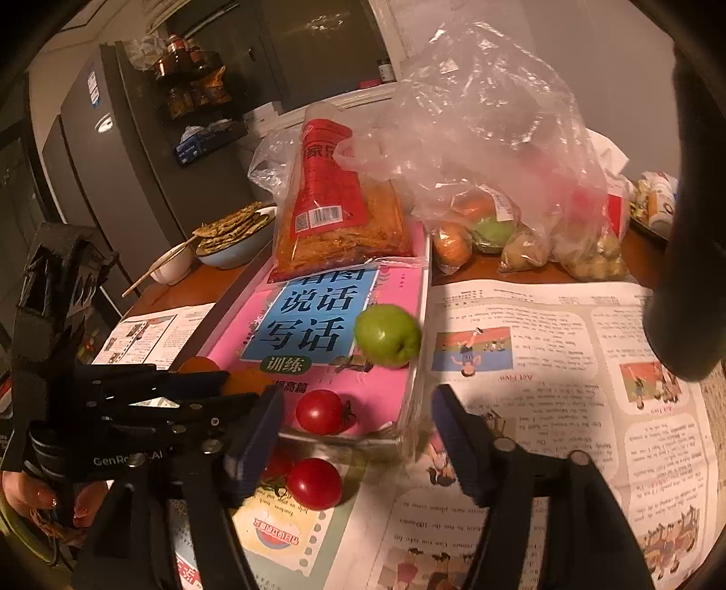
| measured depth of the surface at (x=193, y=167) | 87.1 cm |
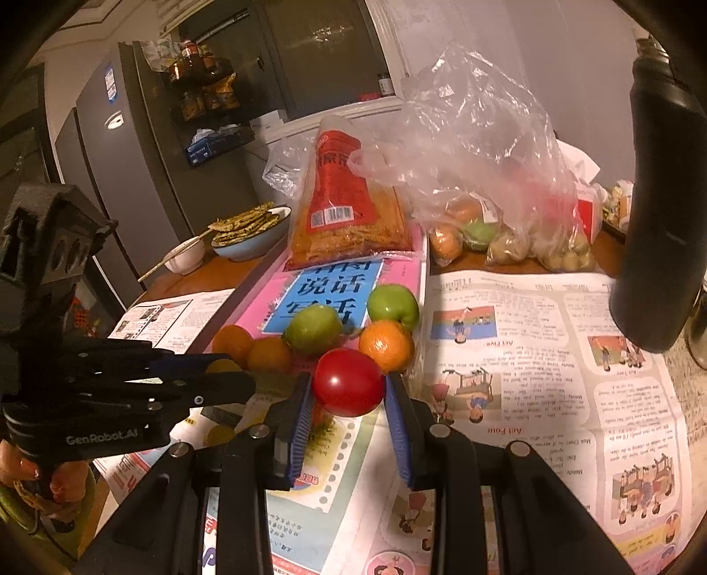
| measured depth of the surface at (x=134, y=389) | 8.9 cm |
